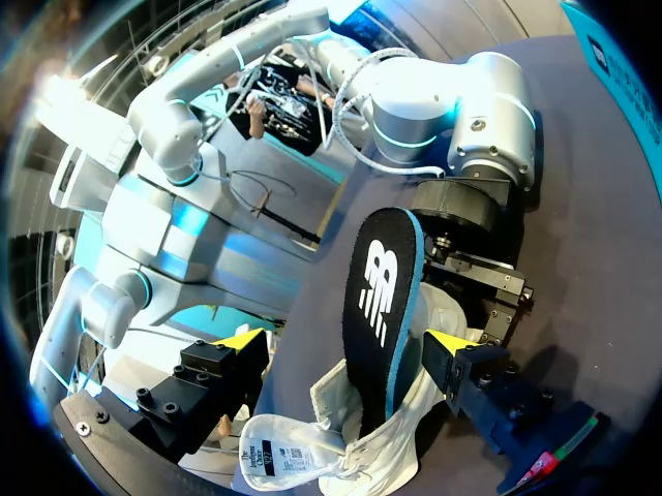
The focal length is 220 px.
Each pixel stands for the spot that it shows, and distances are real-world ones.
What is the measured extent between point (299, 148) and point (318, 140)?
0.130m

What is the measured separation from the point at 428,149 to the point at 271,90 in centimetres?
112.2

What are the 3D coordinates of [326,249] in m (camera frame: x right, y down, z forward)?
(-0.044, -0.010, 0.487)

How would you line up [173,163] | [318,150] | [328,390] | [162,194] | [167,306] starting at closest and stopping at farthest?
[328,390] < [173,163] < [162,194] < [167,306] < [318,150]

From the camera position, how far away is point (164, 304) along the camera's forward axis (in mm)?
481

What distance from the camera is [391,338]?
4.43 inches

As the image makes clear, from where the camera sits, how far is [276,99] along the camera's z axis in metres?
0.938

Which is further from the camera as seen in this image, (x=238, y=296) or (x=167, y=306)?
(x=238, y=296)

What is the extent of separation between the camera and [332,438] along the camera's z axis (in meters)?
0.147

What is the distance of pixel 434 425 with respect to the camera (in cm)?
15.8

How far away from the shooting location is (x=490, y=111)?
0.452 feet

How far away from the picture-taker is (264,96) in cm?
90.2

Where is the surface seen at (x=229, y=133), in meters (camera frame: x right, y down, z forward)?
(-1.199, -1.236, 1.754)

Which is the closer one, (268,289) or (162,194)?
(162,194)

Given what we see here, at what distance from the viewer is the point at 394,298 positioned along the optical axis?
0.113 metres

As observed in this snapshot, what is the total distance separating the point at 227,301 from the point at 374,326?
2.545 ft

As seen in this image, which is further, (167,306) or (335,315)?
(167,306)

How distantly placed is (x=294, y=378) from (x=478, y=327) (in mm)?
357

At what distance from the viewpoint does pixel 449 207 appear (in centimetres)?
12.0

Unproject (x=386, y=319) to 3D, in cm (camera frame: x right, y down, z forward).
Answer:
(2.3, 3.7, 11.8)

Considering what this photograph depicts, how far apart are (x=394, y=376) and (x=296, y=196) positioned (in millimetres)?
2406

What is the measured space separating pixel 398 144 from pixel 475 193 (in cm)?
19.4

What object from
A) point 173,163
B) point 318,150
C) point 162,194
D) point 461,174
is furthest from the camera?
point 318,150
